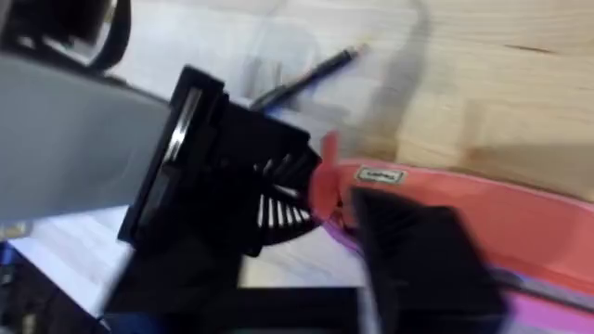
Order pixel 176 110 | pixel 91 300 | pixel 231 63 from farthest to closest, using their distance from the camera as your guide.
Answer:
pixel 91 300 > pixel 231 63 > pixel 176 110

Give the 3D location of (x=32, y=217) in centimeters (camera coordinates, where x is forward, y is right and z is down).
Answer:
(11.8, -9.3, 1.9)

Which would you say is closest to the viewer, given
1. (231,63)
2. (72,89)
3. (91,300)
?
(72,89)

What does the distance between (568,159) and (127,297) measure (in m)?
0.28

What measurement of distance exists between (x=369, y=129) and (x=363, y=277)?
135mm

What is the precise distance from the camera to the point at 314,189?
21.7cm

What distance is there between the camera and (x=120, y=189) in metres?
0.15

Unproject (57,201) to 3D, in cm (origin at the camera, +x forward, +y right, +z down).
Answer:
(12.5, -9.0, 1.5)

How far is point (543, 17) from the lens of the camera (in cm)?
24.8

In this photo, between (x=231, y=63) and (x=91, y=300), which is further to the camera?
(x=91, y=300)

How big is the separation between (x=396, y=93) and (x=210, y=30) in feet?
0.78

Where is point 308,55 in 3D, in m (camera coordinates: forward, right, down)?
(0.339, 0.008, -0.107)

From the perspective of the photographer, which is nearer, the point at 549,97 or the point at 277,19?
the point at 549,97

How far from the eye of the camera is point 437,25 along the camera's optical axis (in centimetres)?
28.3

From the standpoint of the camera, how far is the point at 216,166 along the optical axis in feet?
0.63

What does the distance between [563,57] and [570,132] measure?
54 mm

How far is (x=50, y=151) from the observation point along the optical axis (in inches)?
4.50

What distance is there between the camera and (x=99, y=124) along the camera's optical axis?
12.9 cm

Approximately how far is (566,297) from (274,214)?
18.3 centimetres

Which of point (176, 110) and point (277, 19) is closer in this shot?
point (176, 110)

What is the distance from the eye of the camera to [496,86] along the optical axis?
0.859 ft

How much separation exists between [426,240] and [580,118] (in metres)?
0.19

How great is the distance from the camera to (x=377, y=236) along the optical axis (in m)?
0.14
